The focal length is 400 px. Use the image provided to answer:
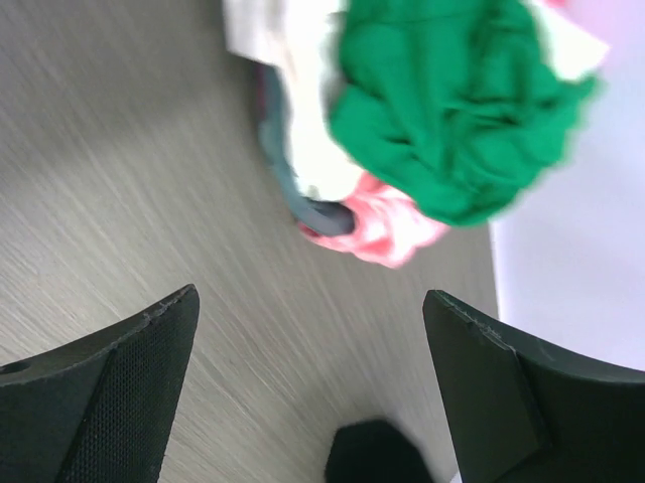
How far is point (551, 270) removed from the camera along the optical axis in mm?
642

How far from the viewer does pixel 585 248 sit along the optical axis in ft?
1.870

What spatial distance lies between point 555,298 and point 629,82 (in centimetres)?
38.3

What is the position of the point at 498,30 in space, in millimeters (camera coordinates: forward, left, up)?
(306, -137, 167)

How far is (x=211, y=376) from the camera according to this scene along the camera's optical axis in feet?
1.307

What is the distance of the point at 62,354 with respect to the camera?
84 mm

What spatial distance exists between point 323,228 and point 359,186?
1.85 inches

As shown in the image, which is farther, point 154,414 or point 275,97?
point 275,97

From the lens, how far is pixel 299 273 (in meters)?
0.431

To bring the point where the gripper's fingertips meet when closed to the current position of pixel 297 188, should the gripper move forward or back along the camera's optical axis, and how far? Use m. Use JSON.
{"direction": "forward", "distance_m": 0.156}

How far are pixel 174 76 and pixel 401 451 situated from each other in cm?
69.4

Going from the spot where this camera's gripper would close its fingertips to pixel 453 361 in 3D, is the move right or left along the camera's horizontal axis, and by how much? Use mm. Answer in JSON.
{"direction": "right", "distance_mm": 42}

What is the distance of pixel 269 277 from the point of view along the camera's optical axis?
0.407 meters

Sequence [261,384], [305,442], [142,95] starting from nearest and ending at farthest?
1. [142,95]
2. [261,384]
3. [305,442]

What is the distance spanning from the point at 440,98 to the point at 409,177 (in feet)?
0.228

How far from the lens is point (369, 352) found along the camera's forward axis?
557 mm

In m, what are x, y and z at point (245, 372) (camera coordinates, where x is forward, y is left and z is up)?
(0.425, 0.084, -0.139)

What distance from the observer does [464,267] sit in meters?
0.655

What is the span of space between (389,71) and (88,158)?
0.737 feet

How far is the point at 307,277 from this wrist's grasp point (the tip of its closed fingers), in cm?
29.2

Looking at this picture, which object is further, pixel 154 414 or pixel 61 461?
pixel 154 414

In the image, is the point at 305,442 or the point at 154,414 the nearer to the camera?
the point at 154,414

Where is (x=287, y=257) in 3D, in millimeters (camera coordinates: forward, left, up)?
(414, 37, -14)

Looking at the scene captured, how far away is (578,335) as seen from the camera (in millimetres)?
687

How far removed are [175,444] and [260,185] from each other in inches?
10.77

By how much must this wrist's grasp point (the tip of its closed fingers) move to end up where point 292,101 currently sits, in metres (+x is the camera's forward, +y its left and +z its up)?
(0.104, 0.016, 0.110)

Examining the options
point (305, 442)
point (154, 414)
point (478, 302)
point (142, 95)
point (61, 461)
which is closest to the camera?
point (61, 461)
